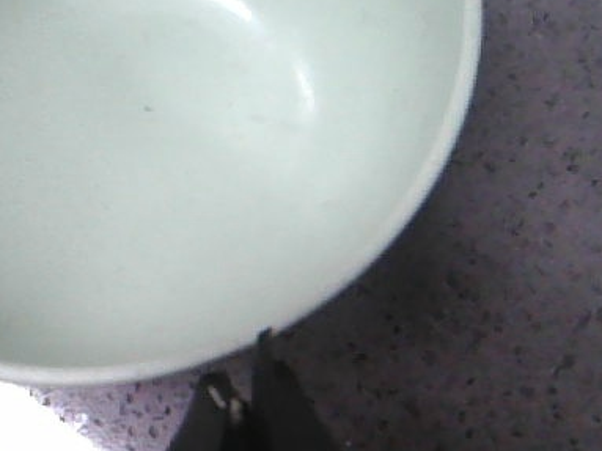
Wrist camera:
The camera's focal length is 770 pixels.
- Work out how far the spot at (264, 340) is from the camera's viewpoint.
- 119 millimetres
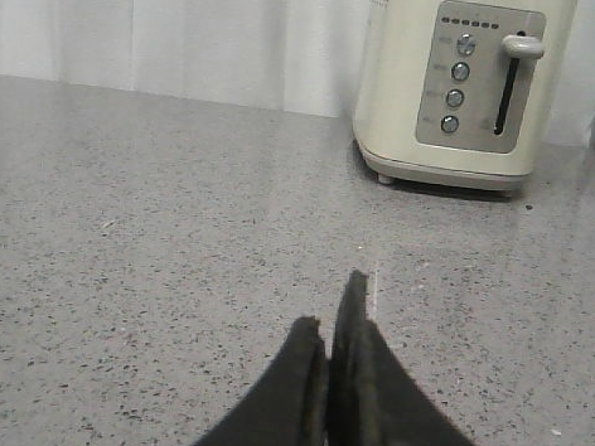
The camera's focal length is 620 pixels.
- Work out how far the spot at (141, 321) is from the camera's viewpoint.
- 293 millimetres
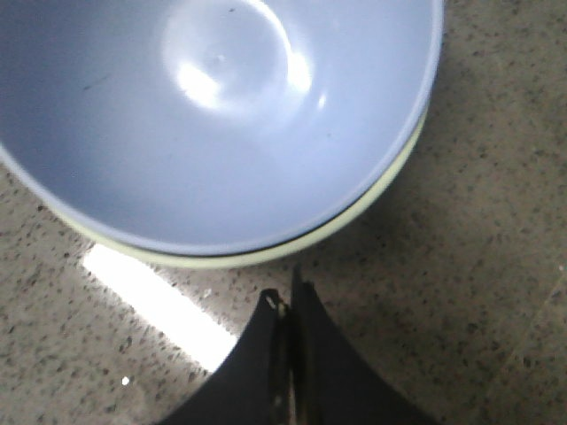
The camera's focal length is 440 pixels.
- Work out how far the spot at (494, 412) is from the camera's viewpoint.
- 161 millimetres
